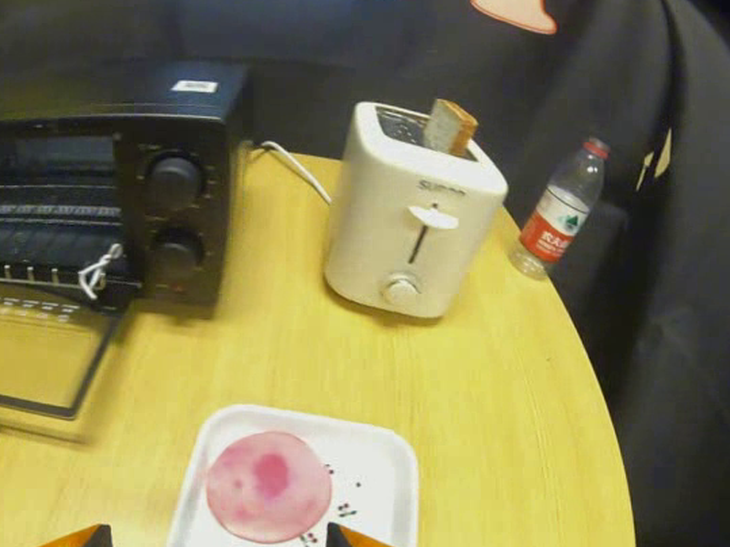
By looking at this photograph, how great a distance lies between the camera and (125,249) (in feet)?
0.99

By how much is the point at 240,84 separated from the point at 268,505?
14.46 inches

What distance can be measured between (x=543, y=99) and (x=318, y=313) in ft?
2.17

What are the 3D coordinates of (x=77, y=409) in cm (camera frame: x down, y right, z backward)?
(9.2, -17.2, -21.1)

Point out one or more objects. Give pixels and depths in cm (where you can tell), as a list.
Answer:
- clear water bottle (560, 209)
- bread slice (450, 126): 39.6 cm
- white square plate (379, 473): 26.6 cm

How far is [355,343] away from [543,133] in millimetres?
657

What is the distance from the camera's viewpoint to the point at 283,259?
0.46 meters

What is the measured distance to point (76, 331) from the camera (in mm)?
298

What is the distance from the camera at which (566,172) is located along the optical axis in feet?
1.81

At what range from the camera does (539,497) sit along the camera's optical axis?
28.2cm

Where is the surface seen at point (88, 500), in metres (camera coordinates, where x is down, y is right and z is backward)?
(0.154, -0.159, -0.187)

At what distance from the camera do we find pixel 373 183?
0.34 meters

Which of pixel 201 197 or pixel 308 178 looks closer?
pixel 201 197

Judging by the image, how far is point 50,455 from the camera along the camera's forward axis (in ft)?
0.67

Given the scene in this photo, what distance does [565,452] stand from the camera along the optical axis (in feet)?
1.08

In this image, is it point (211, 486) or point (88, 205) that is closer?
point (211, 486)

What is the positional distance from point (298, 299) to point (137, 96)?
0.25 metres

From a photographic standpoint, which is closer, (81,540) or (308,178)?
(81,540)
